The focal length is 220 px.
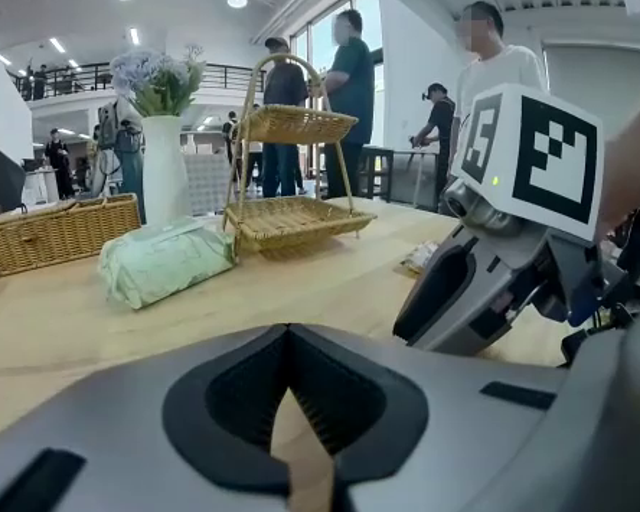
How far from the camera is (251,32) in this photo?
11.708ft

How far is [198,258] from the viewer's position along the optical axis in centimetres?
23.9

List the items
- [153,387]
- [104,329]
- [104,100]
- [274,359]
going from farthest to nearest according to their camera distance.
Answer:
[104,100] → [104,329] → [274,359] → [153,387]

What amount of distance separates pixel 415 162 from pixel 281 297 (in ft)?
10.693

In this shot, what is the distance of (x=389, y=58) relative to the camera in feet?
8.537

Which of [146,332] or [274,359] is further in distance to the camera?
[146,332]

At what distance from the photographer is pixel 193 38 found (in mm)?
2942

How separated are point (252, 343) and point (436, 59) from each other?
3.849 meters

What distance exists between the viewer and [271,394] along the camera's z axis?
0.094 metres

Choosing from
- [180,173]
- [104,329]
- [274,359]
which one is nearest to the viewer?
[274,359]

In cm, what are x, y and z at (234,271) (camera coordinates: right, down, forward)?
(-11.9, 2.4, 29.0)

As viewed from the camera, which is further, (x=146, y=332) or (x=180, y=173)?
(x=180, y=173)

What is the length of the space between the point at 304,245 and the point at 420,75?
11.938ft

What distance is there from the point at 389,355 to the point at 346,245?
0.325m

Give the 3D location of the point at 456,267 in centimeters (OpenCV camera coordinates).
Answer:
(11.5, 1.2, 17.5)

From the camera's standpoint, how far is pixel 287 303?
24.0 centimetres

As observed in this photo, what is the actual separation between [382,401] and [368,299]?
0.200 m

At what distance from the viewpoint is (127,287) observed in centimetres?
17.0

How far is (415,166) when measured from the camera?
2.874 meters

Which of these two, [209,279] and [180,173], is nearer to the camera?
[209,279]

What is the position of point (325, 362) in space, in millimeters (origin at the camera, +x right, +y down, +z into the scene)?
(3, 42, 84)

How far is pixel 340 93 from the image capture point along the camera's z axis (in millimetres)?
1154

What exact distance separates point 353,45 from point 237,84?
16.361 feet
